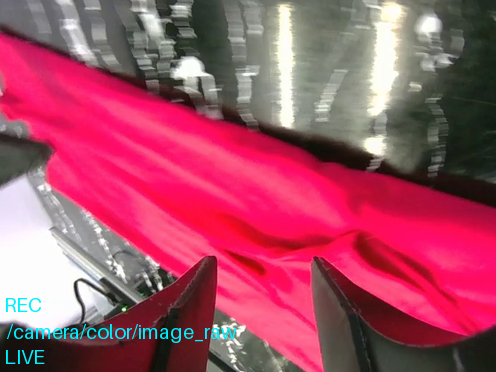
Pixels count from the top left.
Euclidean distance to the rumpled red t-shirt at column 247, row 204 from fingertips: 85 millimeters
